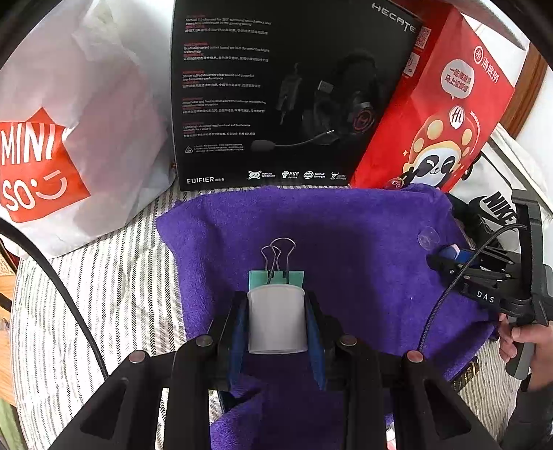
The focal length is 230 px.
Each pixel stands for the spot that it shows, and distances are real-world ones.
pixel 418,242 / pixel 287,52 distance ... 258 millimetres
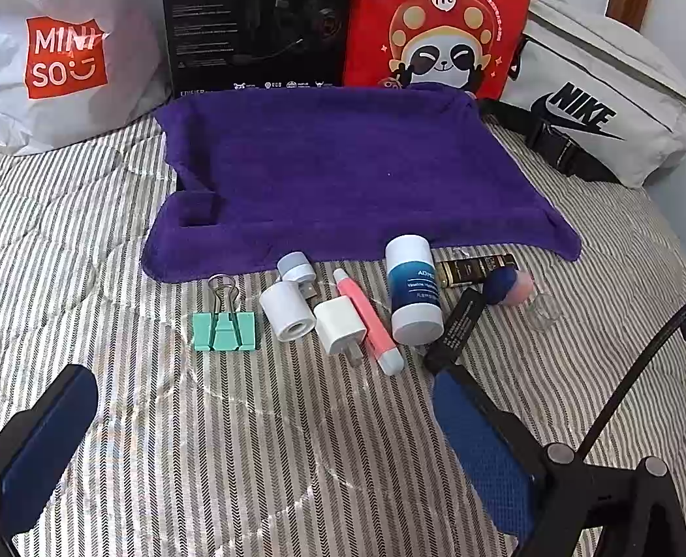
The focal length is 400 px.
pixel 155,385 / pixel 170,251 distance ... 98 millimetres
